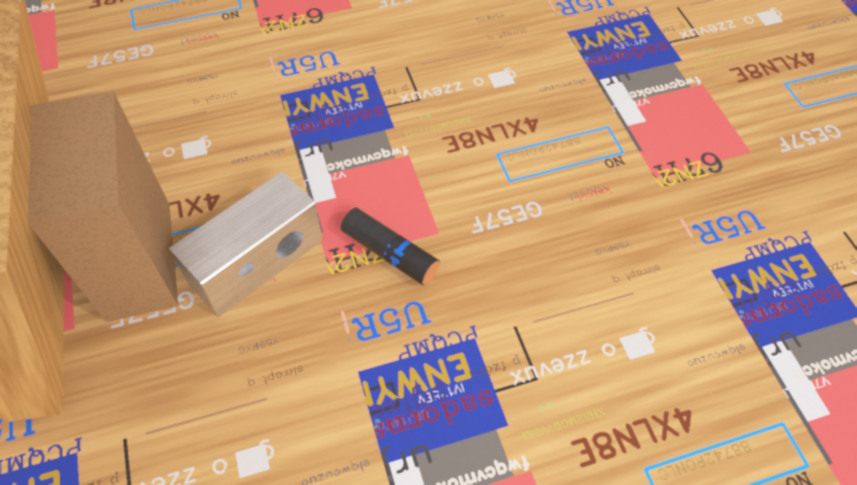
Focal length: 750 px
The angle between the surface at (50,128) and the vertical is 90 degrees.
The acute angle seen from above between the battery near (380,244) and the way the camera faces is 53 degrees.
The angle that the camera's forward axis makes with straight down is 33 degrees.
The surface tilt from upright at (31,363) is 0 degrees.
